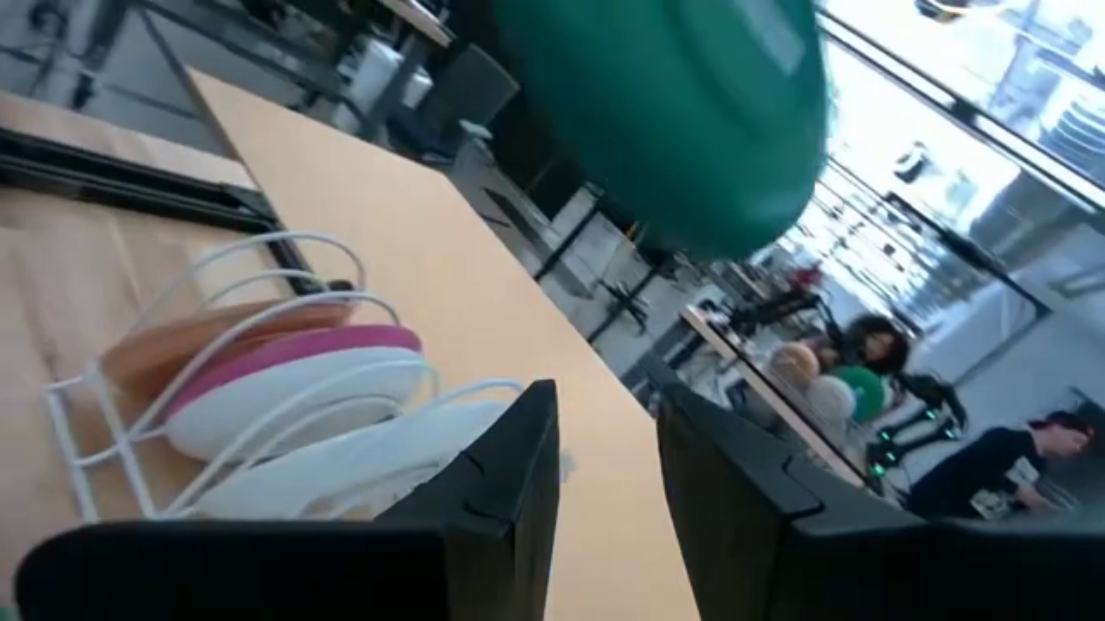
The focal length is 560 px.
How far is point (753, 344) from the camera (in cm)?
273.5
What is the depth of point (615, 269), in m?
3.518
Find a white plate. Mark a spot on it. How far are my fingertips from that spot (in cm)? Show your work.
Where the fingertips would meet: pixel (615, 406), depth ≈ 10.9 cm
White plate: pixel (209, 423), depth ≈ 37.7 cm
Ahead = object depth - fingertip depth = 37.7 - 10.9 = 26.8 cm
Right of the fingertips ≈ -24.9 cm
Down from the fingertips ≈ 5.8 cm
Distance = √(ahead² + right² + down²) = √(26.8² + (-24.9)² + 5.8²) = 37.0 cm
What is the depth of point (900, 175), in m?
3.400
